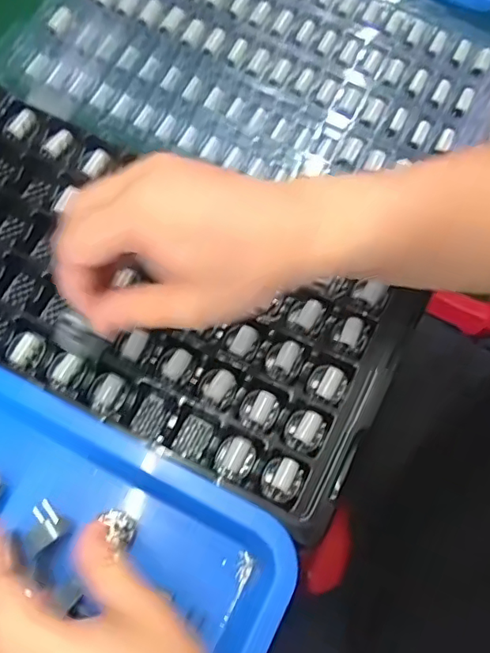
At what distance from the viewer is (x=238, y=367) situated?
0.373 meters

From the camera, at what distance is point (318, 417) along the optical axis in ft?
1.211

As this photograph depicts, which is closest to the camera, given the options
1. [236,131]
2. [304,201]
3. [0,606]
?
[0,606]

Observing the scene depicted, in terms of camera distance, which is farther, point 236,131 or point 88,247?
point 236,131

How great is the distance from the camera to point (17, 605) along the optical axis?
0.218 metres

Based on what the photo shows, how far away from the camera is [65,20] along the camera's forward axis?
1.520 ft

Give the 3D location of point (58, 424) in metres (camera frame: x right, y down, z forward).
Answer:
(-0.121, 0.064, 0.342)

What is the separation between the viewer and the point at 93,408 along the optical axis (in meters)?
0.360

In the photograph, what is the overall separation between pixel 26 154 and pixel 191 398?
0.222 metres

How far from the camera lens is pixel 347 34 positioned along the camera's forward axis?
0.476 m

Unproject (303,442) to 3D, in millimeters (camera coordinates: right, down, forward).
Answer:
(38, 79, 365)

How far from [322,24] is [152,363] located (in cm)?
31.6

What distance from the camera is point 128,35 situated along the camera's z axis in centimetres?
46.8

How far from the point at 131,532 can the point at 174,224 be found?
7.99 inches

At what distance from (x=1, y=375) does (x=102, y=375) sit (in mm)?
66

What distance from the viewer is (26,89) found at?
0.448 meters

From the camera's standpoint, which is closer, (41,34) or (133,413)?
(133,413)

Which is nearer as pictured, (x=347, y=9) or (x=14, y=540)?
(x=14, y=540)

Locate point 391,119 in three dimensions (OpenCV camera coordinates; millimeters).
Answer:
(114, -161, 460)

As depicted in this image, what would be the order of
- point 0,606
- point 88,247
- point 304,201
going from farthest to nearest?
point 304,201 → point 88,247 → point 0,606

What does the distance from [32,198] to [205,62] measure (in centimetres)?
17.7

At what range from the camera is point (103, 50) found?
1.528 ft

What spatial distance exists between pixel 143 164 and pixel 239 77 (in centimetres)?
22.4
